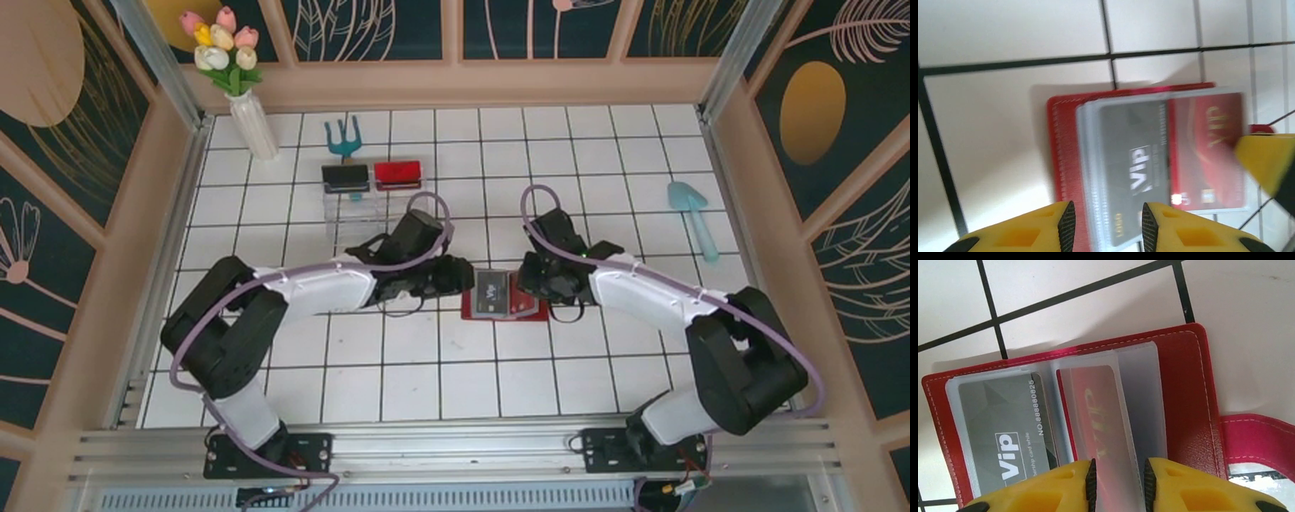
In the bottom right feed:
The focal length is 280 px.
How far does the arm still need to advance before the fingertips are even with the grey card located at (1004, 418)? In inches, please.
The grey card located at (1004, 418) is 1.9 in ahead.
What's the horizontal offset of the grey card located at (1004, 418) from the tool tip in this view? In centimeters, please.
Looks like 5.8 cm to the left.
